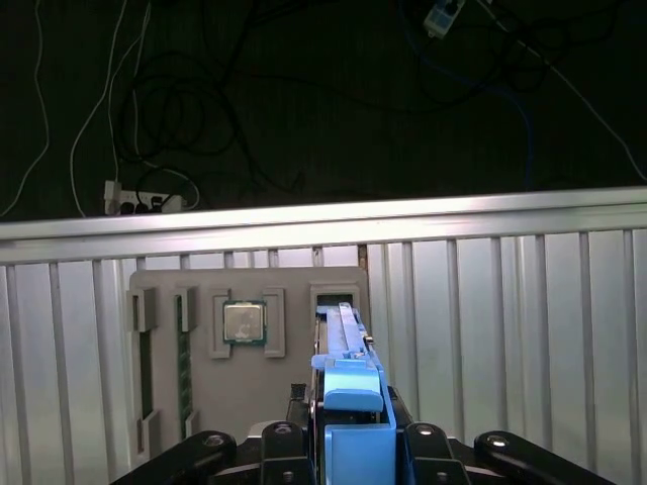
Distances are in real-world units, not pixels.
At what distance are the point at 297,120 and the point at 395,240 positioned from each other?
925 mm

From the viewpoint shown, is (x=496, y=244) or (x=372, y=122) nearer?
(x=496, y=244)

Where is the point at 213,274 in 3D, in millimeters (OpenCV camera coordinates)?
(-97, 23, 353)

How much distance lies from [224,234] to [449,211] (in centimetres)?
20.1

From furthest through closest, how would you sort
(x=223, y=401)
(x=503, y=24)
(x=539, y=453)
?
(x=503, y=24) → (x=223, y=401) → (x=539, y=453)

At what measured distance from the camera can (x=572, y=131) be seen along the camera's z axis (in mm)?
1194

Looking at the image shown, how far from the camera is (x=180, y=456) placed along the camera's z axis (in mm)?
94

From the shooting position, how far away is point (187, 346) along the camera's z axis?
1.133 feet

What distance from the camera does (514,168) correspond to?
3.928ft

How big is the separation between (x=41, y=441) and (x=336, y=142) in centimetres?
101.0

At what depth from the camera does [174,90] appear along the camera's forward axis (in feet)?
3.923

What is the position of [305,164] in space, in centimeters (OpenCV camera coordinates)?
(-5.3, -25.0, 119.6)

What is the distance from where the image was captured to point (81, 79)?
120.6 centimetres

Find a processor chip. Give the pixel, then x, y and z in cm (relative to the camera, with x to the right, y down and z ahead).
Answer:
(244,322), at (-6.7, 6.4, 33.9)

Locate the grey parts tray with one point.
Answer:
(264,404)

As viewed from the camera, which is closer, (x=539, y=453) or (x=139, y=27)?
(x=539, y=453)

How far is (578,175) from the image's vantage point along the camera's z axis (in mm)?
1199

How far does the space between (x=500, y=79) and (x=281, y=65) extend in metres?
0.657

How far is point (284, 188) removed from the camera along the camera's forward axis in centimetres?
119.8
